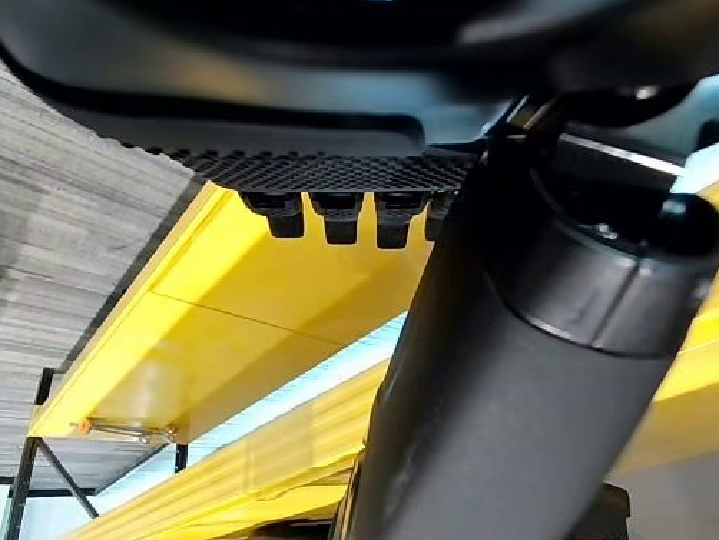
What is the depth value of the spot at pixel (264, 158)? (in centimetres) Somewhere near 7.2 centimeters.
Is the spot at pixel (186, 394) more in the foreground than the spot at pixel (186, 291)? nope
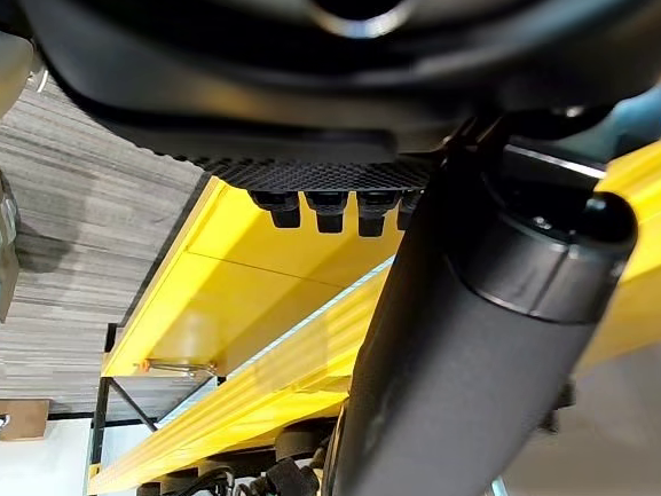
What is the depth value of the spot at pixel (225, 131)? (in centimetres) Somewhere near 5.9 centimeters.
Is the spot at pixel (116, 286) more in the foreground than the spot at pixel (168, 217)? nope
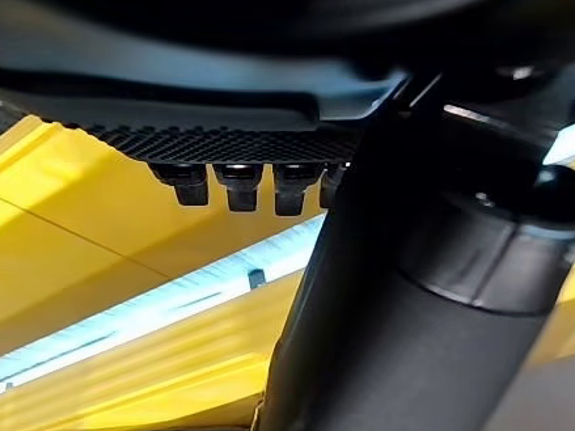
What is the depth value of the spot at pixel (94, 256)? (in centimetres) Somewhere near 73.3 centimeters.
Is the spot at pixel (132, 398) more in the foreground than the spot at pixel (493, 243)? nope
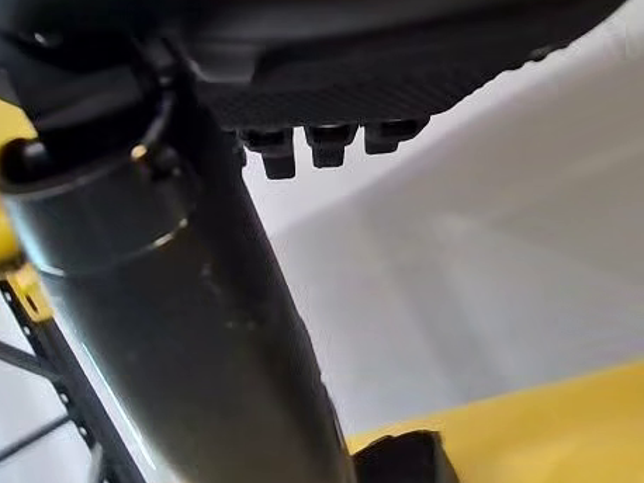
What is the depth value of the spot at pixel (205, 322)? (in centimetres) Somewhere near 7.4 centimeters.
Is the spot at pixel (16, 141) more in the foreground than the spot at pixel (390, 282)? yep
